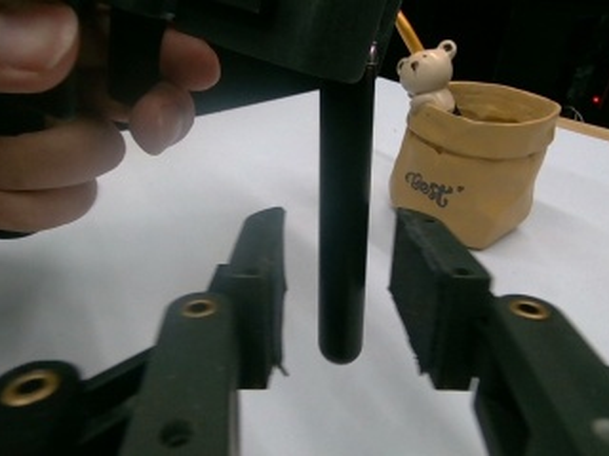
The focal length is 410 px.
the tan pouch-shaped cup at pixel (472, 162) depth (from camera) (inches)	8.5
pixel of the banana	no banana in view
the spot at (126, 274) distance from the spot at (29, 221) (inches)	3.9
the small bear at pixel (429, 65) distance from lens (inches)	8.6
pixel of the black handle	(345, 219)
